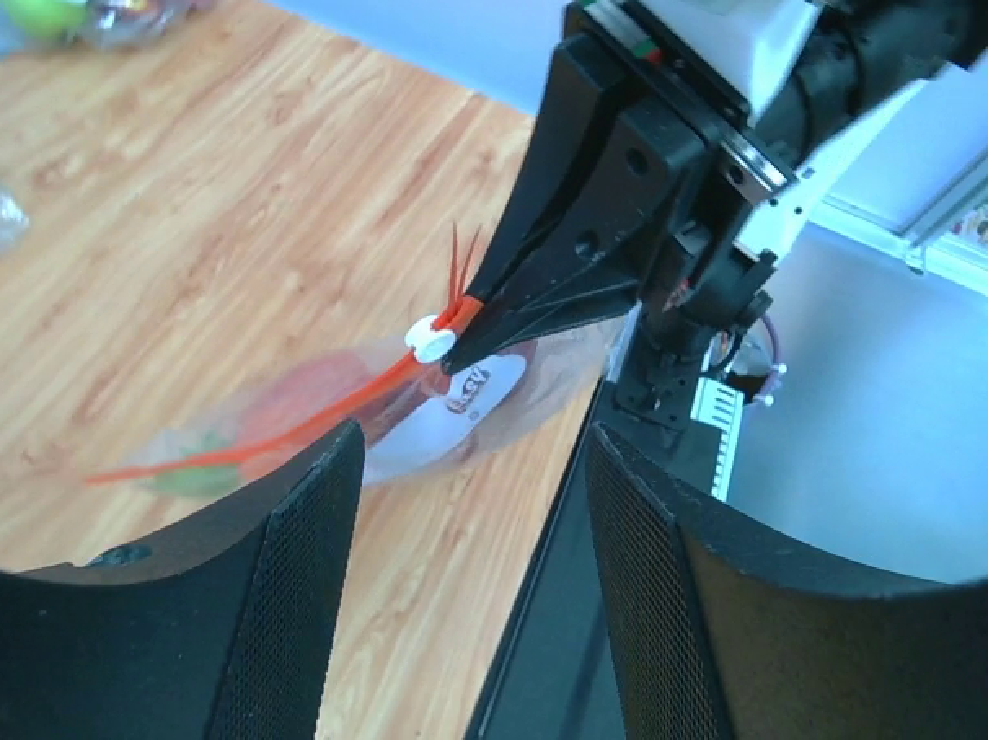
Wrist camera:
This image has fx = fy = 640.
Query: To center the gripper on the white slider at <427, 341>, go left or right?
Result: Left
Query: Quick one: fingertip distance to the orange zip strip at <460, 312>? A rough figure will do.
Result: 8 cm
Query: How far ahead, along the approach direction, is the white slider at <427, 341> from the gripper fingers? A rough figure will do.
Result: 6 cm
